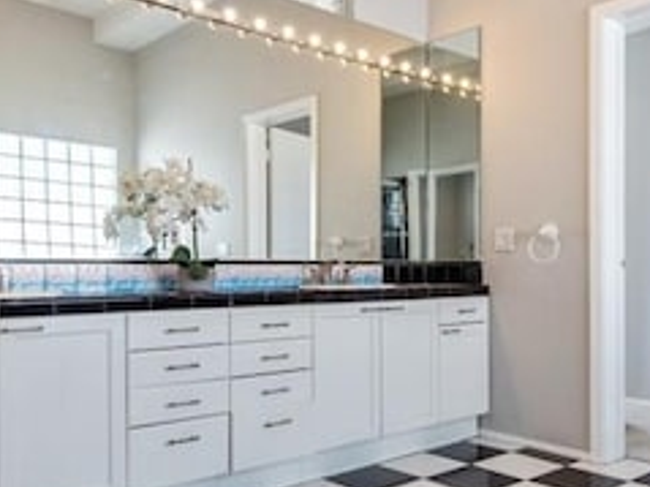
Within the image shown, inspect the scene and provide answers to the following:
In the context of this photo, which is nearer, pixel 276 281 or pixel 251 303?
pixel 251 303

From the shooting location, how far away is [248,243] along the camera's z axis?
3.34 m

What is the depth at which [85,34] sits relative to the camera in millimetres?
2944

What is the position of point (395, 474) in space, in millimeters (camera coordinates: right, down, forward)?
(323, 1019, 3007)

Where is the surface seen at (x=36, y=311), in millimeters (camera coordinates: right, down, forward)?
(-864, 213, 2211)

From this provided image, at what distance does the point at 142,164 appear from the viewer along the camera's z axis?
3.03 meters

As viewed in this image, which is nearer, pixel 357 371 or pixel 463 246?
pixel 357 371

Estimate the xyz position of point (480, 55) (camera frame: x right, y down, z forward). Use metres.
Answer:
(0.85, -1.00, 3.75)

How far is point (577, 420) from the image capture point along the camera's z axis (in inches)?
126

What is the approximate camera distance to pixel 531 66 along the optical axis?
3.50 m

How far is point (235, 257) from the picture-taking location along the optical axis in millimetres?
3289

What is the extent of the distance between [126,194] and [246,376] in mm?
928

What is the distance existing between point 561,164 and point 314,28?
4.68ft

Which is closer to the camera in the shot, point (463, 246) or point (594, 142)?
point (594, 142)

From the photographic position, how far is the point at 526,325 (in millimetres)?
3476

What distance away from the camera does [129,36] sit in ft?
9.96

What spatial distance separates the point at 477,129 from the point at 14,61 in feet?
7.28

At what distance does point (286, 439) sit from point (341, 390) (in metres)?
0.33

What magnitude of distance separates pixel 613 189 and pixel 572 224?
0.82 ft

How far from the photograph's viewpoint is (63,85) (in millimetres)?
2888

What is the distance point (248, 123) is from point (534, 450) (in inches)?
82.8
